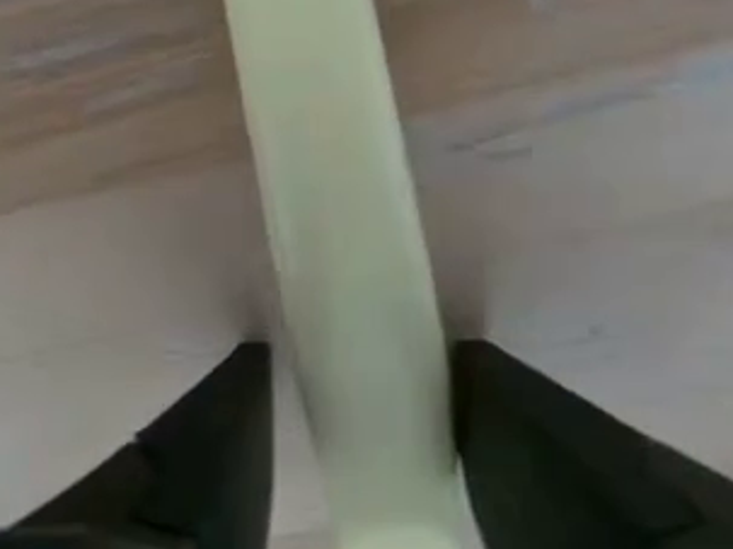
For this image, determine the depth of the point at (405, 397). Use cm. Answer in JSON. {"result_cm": 9.5}
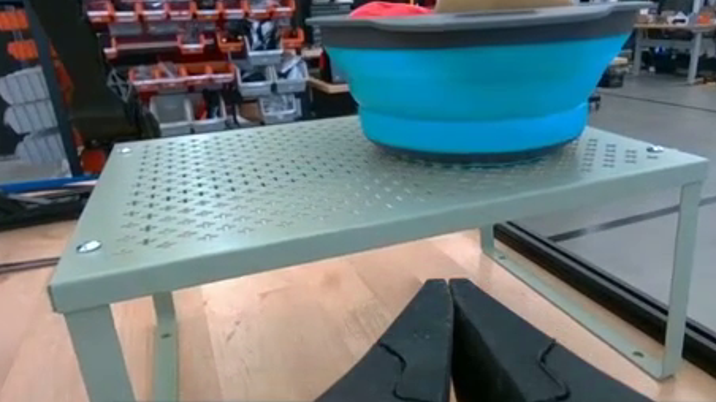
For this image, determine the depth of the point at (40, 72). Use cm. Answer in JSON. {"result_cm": 272.4}
